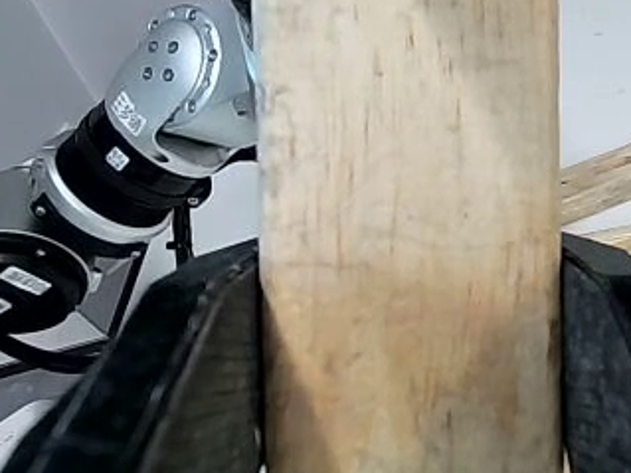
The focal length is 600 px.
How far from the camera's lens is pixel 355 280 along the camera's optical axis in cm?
8.0

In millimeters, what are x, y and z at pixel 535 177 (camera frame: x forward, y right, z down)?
(77, 29, -8)

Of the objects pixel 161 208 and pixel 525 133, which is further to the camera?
pixel 161 208

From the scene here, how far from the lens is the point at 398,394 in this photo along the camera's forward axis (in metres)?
0.08

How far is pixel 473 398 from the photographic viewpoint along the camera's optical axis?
0.08m

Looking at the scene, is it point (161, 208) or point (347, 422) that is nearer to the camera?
point (347, 422)

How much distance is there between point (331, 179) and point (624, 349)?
0.04m

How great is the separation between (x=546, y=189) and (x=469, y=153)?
12mm

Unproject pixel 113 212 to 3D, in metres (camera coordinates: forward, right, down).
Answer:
(0.327, -0.103, -0.012)

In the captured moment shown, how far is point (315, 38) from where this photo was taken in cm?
8.1

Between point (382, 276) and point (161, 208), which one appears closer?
point (382, 276)

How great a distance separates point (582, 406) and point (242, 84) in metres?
0.23

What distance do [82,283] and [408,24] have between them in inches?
12.23

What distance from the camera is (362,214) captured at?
80 mm

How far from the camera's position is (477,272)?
0.08m

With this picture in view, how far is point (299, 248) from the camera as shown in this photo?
8.1 cm

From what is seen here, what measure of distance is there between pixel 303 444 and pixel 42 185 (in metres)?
0.29

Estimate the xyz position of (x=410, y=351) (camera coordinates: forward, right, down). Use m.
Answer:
(0.079, 0.013, 0.015)

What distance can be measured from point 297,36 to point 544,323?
50mm

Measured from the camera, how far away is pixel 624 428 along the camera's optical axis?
60mm

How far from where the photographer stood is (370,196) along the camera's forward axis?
0.261 ft
